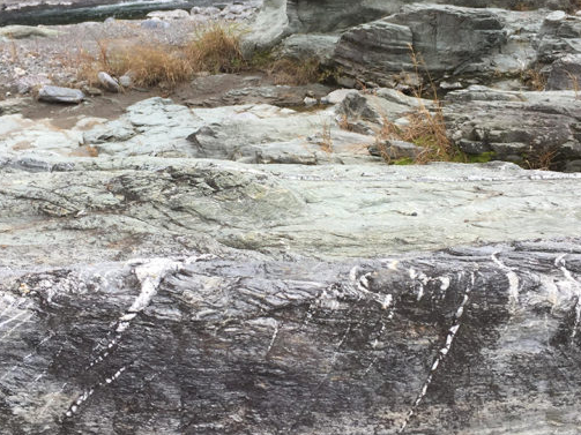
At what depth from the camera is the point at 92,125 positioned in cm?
773

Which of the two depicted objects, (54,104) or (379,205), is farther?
(54,104)

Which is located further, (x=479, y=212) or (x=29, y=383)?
(x=479, y=212)

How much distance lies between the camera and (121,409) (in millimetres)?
1768

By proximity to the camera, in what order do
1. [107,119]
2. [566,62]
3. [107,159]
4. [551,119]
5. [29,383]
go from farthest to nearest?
[107,119]
[566,62]
[551,119]
[107,159]
[29,383]

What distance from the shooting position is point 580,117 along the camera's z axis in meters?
4.64

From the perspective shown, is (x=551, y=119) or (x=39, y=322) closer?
(x=39, y=322)

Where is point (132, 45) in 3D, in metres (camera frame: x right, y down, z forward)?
(-2.53, -2.75, 10.71)

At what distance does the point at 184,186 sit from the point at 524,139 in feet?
8.83

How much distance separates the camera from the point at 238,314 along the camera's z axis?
6.04ft

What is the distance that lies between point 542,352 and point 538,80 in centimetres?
597

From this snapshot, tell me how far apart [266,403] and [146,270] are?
0.50 meters

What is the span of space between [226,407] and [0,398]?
0.57 meters

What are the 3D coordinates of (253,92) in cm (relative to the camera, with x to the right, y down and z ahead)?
(-47, -160, 861)

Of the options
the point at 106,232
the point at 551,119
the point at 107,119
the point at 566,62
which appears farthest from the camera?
the point at 107,119

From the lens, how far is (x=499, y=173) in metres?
3.35

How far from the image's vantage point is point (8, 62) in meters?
10.2

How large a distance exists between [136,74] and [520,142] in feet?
19.9

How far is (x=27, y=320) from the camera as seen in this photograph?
178cm

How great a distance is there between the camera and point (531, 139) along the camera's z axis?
450 cm

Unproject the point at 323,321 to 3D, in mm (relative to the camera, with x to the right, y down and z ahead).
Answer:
(91, 282, 1854)

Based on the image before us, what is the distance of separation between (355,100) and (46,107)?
4.25 m

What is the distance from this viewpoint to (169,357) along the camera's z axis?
1797 mm
